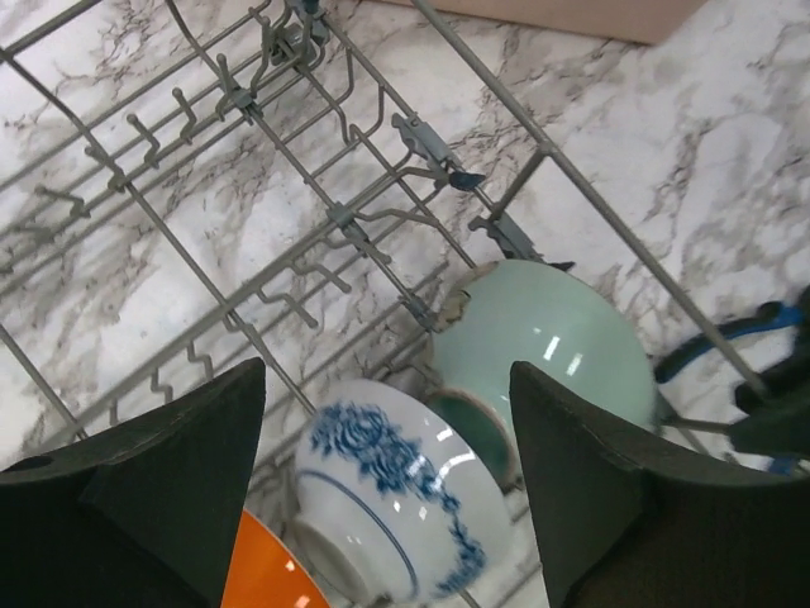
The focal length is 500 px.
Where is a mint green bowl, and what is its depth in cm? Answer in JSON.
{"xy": [513, 310], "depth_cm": 21.4}
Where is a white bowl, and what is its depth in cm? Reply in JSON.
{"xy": [403, 518], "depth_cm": 19.8}
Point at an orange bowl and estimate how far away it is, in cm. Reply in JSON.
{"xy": [266, 576], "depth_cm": 19.9}
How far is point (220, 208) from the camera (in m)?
0.348
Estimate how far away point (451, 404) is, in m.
0.213
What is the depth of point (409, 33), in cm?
37.9
